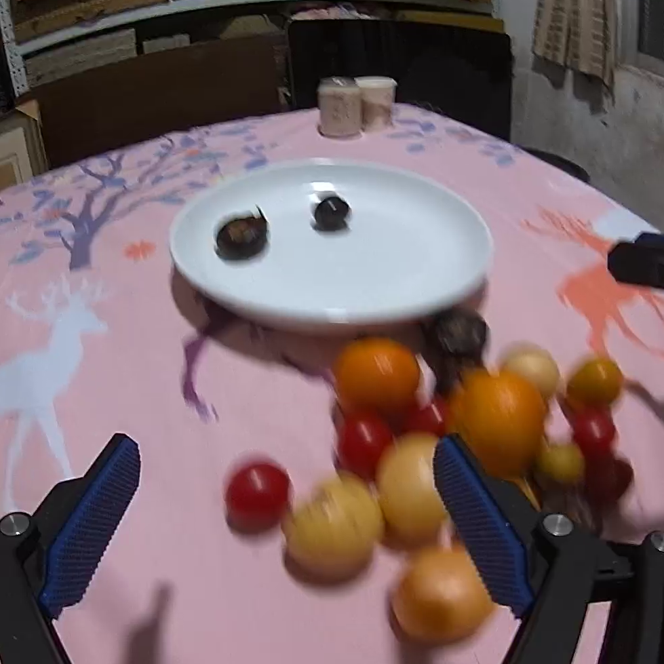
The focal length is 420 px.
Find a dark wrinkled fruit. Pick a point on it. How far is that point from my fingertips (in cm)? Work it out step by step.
Where the fingertips would meet: at (284, 438), depth ≈ 13.1 cm
Dark wrinkled fruit: at (244, 236), depth ≈ 32.2 cm
Forward = object depth − fingertip depth = 32.2 − 13.1 = 19.1 cm
Right of the fingertips ≈ -3.2 cm
Down from the fingertips ≈ -10.8 cm
Total distance = √(forward² + right² + down²) = √(19.1² + (-3.2)² + (-10.8)²) = 22.2 cm
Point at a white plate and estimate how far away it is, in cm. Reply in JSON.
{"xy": [414, 248], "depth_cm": 33.6}
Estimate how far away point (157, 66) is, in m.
1.136
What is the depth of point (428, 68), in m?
1.294
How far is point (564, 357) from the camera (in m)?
0.239
